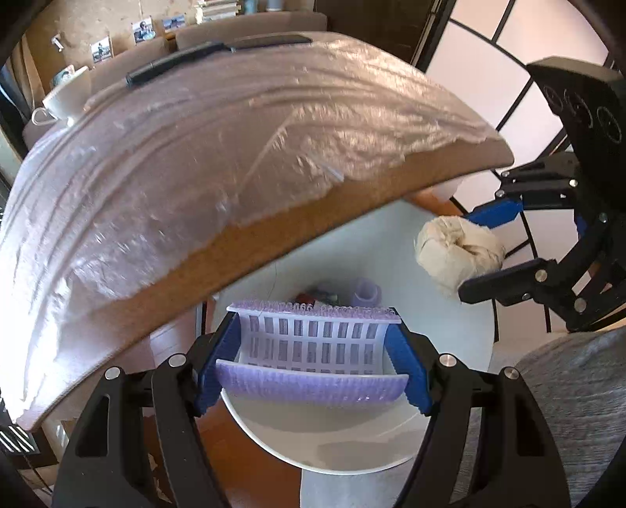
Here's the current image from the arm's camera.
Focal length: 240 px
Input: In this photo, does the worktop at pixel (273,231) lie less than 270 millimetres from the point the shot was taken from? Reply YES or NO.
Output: YES
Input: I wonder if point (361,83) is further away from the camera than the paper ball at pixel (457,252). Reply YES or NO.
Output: YES
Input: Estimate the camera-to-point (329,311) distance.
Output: ~108 millimetres
